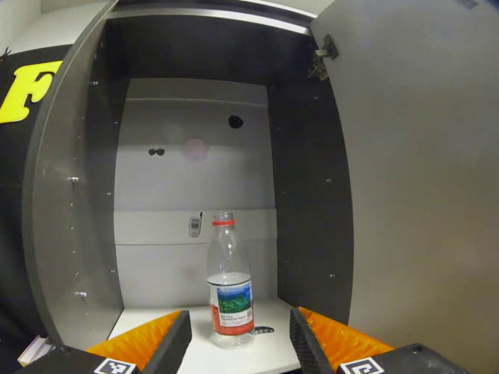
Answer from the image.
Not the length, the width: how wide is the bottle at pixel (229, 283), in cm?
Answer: 6 centimeters
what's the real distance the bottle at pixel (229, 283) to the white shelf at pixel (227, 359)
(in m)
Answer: 0.13 meters
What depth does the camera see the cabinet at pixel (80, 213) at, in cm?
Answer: 26 centimeters
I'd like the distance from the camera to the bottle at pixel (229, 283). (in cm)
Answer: 29 centimeters
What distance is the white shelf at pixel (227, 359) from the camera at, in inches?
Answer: 10 inches
